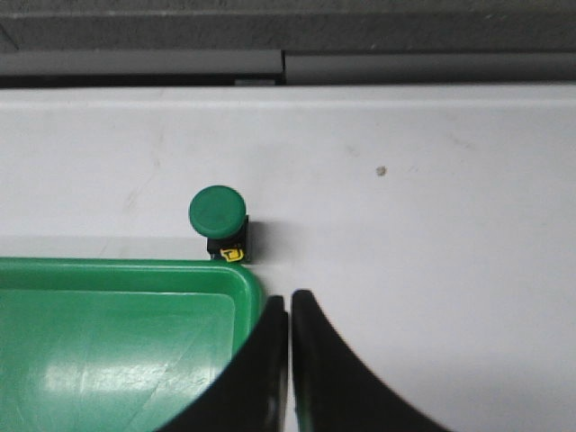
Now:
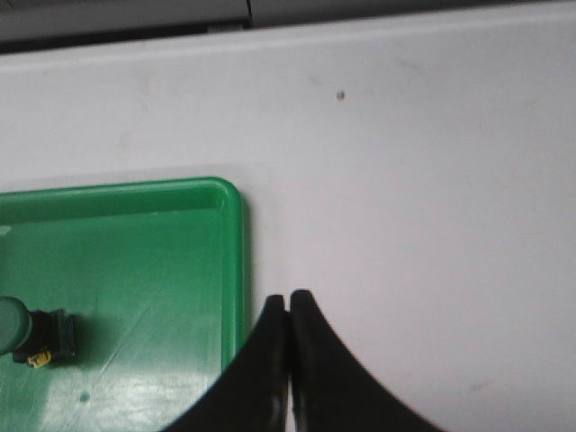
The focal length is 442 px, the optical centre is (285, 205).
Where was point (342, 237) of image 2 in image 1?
[373, 349]
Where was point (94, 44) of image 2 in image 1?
[109, 85]
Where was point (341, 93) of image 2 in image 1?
[382, 168]
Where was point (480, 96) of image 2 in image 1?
[541, 188]
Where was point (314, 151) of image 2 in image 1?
[346, 236]
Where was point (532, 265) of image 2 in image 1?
out of view
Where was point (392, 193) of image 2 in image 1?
[435, 299]
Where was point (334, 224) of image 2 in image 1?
[364, 331]
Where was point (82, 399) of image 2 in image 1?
out of view
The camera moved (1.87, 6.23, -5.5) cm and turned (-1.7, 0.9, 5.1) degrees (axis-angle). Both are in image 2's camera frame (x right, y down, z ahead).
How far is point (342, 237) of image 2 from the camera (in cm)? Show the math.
In image 1: (373, 349)
Lens distortion: small
With the camera's turn undone = (373, 349) rotated by (1.7, -0.9, -5.1) degrees = (377, 326)
Parallax in y = 326 − 237 = 89 px
Pixels from centre = 326 − 205 = 121 px
Depth = (focal length × move down − pixels from centre × move ahead) ÷ parallax = (442 × 6.23 − 121 × (-5.5)) ÷ 89 = (2753.66 − (-665.5)) ÷ 89 = 3419.16 ÷ 89 = 38.4 cm
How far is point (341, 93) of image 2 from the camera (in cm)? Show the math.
In image 1: (382, 168)
Lens distortion: small
With the camera's turn undone = (382, 168) rotated by (1.7, -0.9, -5.1) degrees = (371, 147)
Parallax in y = 147 − 93 = 54 px
Pixels from centre = 147 − 205 = -58 px
Depth = (focal length × move down − pixels from centre × move ahead) ÷ parallax = (442 × 6.23 − (-58) × (-5.5)) ÷ 54 = (2753.66 − 319) ÷ 54 = 2434.66 ÷ 54 = 45.1 cm
